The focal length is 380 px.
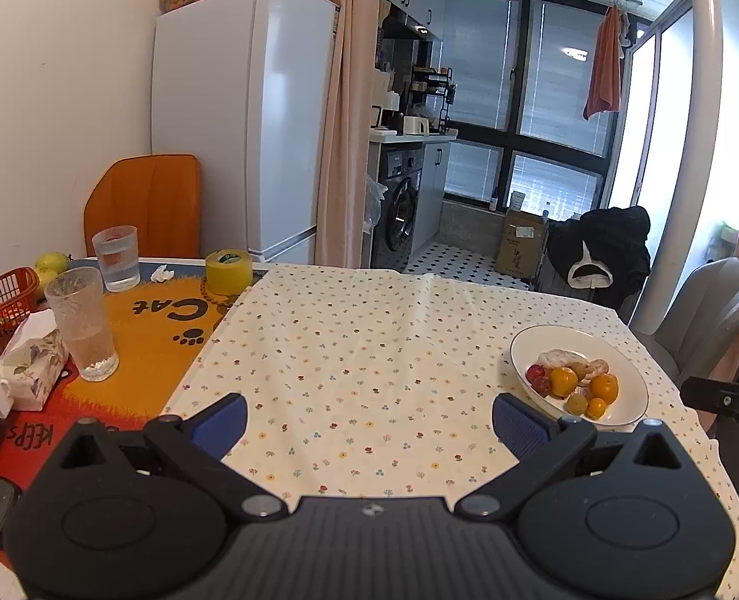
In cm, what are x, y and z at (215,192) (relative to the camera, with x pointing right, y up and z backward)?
(-48.1, 33.8, -106.6)

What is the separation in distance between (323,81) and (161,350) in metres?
1.070

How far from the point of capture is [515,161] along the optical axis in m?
2.654

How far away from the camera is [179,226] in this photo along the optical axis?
1001 mm

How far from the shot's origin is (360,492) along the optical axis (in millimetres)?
298

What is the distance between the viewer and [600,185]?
237.9 centimetres

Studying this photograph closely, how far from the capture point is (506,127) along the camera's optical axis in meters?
2.559

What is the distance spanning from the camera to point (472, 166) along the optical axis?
2.814 metres

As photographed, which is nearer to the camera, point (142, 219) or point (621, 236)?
point (142, 219)

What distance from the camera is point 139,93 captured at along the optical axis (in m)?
0.980

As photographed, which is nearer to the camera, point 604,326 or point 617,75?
point 604,326

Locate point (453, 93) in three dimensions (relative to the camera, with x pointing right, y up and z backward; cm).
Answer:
(64.6, 161.3, -253.7)

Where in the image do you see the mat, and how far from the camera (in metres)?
[159,334], 0.467 metres

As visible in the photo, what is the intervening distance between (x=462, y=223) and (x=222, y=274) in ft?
8.559

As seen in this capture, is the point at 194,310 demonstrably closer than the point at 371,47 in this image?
Yes

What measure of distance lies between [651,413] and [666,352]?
0.990 meters

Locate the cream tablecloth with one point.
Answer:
[365,353]

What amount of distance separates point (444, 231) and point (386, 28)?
168.0 cm

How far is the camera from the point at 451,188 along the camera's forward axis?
2946mm
